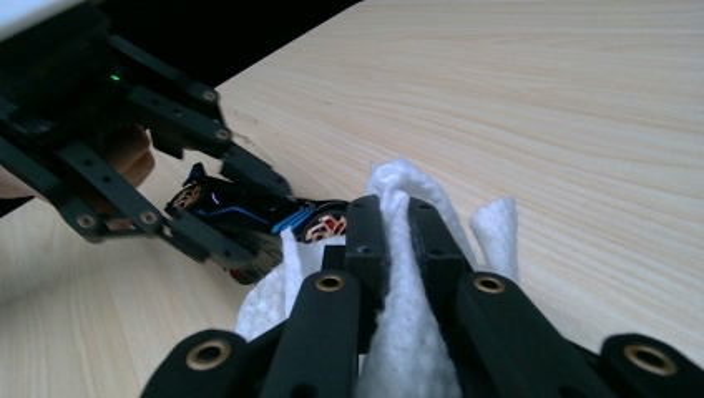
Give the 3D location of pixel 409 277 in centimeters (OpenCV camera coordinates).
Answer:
(1.3, 1.8, 8.2)

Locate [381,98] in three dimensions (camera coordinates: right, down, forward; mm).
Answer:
(27, -91, 329)

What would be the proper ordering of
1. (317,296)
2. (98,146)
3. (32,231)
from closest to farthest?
(317,296) < (98,146) < (32,231)

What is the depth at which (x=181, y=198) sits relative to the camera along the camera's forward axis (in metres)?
0.180

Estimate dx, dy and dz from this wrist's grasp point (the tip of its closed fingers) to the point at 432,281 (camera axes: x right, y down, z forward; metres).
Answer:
(0.009, 0.011, -0.034)

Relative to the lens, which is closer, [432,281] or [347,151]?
[432,281]

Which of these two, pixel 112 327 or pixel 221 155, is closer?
pixel 221 155

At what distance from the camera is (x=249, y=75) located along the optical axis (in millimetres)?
492

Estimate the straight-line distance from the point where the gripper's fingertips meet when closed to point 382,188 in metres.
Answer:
0.024

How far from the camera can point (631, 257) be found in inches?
6.15

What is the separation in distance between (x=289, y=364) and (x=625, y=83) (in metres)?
0.287

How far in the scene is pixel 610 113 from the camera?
22.5 centimetres

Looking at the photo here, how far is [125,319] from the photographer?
0.739 ft

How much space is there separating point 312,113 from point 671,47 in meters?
0.281

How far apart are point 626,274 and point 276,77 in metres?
0.413

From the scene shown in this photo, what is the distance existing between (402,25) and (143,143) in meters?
0.355

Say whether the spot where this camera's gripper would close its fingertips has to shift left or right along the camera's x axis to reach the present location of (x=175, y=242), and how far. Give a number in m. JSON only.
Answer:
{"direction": "left", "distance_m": 0.089}

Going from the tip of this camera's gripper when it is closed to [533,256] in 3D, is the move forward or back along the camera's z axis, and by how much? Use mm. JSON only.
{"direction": "forward", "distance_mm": 59}

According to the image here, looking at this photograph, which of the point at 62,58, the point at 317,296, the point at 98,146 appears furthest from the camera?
the point at 98,146

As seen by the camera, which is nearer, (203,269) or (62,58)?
(62,58)

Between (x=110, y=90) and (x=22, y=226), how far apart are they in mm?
320

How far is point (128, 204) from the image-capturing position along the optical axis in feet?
0.501

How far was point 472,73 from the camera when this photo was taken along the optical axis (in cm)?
31.1

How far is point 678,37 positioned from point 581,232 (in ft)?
0.663

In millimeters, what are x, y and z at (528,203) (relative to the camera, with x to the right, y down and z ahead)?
(96, 2, 195)

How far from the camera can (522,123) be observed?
24.3 cm

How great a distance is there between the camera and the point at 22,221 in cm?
37.8
